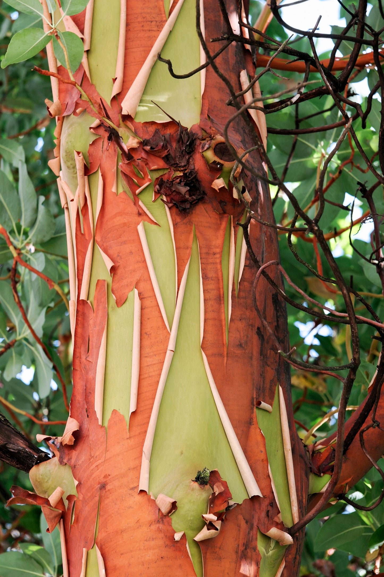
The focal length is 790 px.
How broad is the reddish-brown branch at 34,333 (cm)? 0.6 cm
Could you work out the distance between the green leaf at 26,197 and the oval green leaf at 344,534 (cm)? 71.9 cm
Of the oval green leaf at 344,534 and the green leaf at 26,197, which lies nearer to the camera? The oval green leaf
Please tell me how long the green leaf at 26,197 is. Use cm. 10.5 cm
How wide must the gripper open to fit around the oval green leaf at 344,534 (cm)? 4.8 cm
